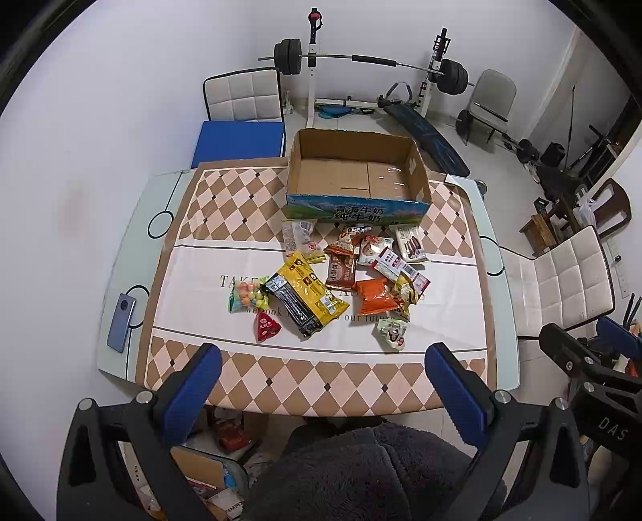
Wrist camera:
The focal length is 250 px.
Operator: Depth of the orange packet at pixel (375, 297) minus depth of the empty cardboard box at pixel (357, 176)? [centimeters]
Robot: -18.0 centimeters
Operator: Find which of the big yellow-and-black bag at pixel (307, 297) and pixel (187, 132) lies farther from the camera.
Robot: Pixel (187, 132)
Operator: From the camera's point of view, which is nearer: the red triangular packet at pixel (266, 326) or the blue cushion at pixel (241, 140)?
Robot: The red triangular packet
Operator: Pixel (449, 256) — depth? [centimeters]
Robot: 57.3 centimeters
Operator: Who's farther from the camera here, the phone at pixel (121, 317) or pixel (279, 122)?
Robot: Pixel (279, 122)
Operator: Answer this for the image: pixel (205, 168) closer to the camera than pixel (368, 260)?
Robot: No
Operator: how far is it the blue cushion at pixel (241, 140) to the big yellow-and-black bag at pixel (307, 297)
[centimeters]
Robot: 89.4 centimeters
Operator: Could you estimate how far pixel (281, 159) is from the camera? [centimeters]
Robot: 69.2 centimeters
